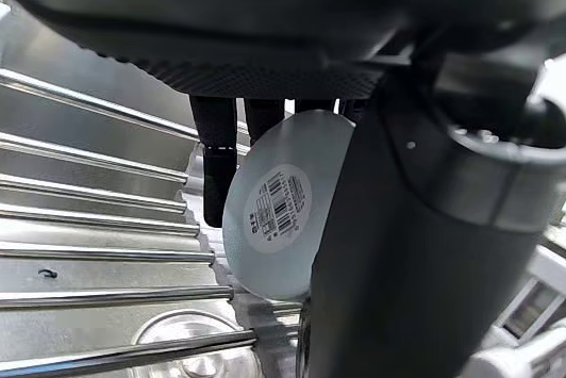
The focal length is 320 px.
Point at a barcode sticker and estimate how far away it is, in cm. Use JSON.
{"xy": [280, 201], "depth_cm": 10.7}
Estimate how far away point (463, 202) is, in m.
0.044
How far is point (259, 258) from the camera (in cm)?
10.9
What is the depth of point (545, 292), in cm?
22.5
